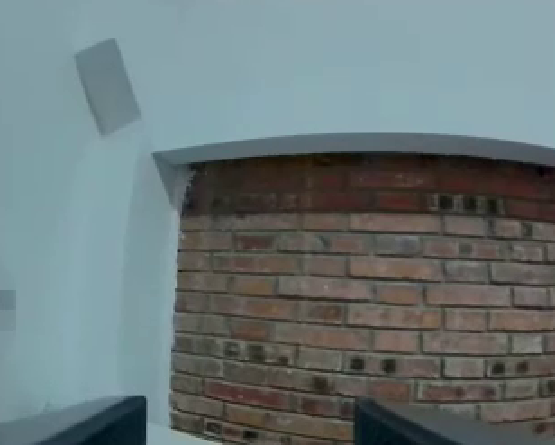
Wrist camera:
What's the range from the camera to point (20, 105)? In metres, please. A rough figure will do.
0.43

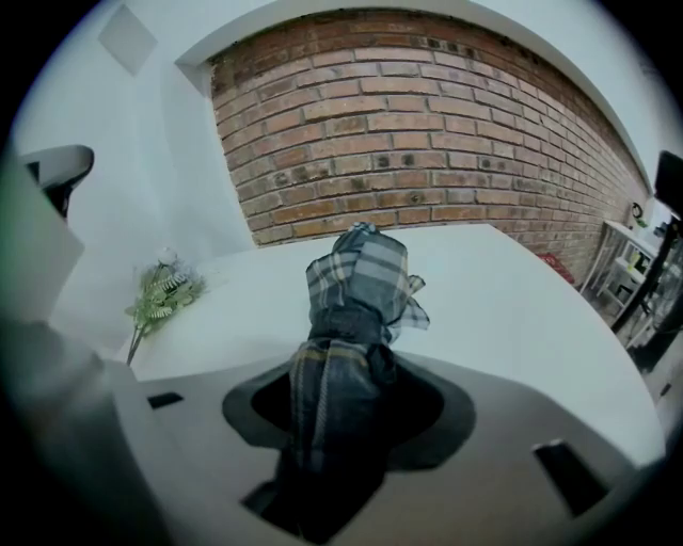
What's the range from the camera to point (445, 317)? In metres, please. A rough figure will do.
0.15

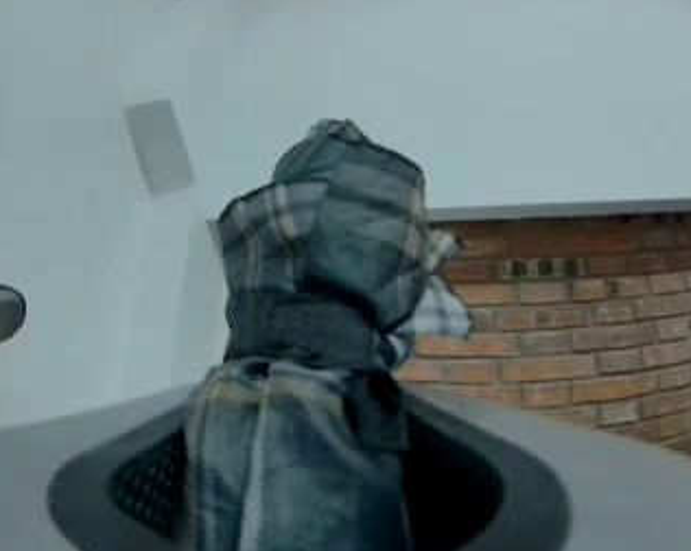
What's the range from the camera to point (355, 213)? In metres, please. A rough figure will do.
0.10

